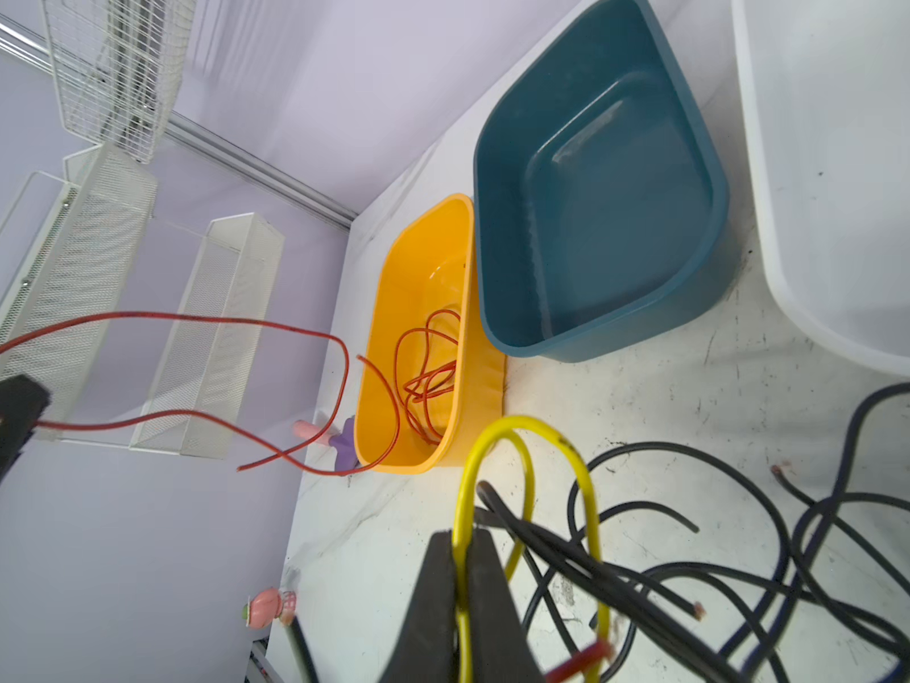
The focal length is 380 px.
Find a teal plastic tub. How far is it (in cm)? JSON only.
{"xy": [606, 247], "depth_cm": 29.5}
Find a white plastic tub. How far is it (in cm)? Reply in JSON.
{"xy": [875, 86], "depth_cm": 19.7}
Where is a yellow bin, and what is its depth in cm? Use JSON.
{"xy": [427, 276], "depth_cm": 47.3}
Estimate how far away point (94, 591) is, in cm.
48.9
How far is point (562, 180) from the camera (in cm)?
35.1
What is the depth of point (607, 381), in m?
0.267
